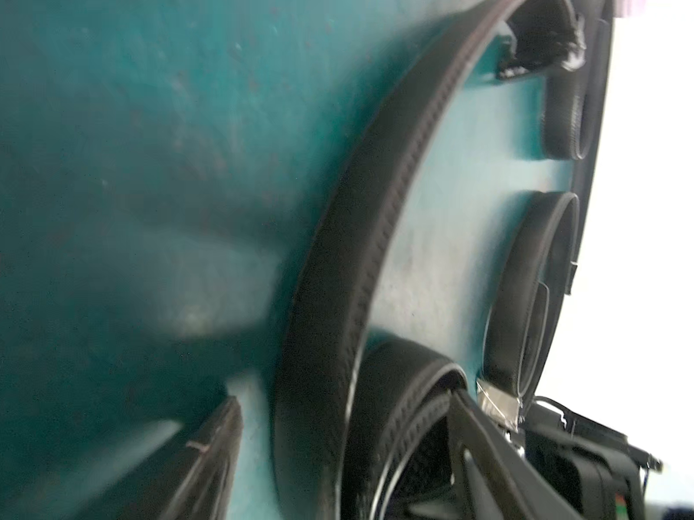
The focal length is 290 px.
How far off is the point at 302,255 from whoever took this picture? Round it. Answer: 10 cm
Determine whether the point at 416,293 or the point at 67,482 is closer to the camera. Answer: the point at 67,482
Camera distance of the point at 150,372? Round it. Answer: 7 cm
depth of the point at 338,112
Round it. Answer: 10 cm
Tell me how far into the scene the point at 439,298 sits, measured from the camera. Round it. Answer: 21 cm
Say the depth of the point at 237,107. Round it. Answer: 8 cm
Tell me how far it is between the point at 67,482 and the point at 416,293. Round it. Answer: 16 cm
